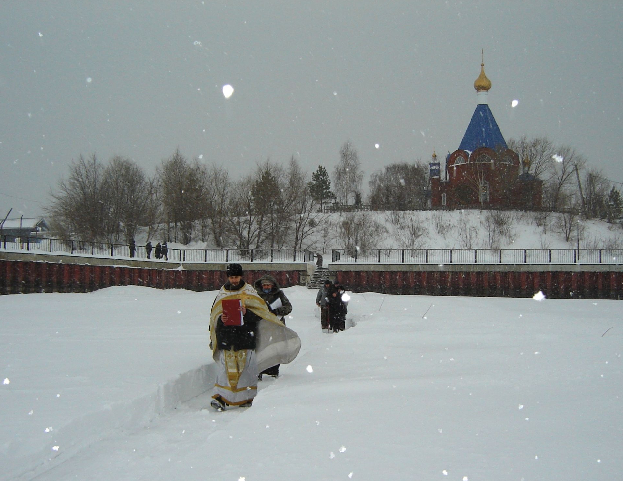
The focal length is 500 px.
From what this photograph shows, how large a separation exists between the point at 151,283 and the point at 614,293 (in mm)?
30632

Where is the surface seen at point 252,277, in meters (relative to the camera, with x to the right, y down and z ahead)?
(-4.33, 2.72, 36.84)

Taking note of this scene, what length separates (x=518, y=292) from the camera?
3373 cm

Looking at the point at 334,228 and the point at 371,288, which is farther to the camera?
the point at 334,228

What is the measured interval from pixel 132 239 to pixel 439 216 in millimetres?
32772

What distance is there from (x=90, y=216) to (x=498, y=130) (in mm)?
50191

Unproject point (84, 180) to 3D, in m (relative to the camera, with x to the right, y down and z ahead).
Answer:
(-24.94, -6.65, 55.08)

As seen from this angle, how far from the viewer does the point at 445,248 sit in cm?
4738

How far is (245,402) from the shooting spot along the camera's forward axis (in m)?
6.50

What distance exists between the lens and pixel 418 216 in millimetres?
57195

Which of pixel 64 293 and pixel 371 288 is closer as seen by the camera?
pixel 64 293

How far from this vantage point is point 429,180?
7776cm

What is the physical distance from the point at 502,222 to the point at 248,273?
2940 centimetres

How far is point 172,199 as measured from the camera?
2201 inches

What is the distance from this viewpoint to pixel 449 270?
1372 inches

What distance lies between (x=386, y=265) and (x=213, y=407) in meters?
30.2

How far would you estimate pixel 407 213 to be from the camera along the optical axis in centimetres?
5773

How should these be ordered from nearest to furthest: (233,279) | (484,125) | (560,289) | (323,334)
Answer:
1. (233,279)
2. (323,334)
3. (560,289)
4. (484,125)

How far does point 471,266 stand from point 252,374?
30.3 meters

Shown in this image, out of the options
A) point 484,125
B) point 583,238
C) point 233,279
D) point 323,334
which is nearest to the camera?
point 233,279

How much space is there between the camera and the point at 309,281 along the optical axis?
36.5 meters

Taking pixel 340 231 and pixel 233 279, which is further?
pixel 340 231

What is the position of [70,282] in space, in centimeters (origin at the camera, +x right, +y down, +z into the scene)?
(-1424, 246, 2959)
